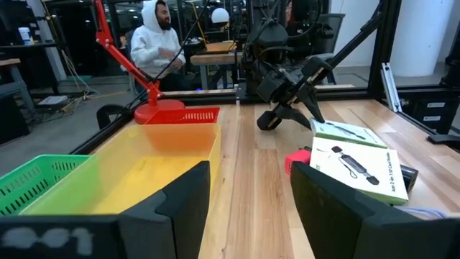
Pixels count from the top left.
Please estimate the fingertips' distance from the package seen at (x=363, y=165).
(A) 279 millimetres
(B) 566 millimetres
A
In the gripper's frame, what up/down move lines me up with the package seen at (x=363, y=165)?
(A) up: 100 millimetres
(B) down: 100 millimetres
B
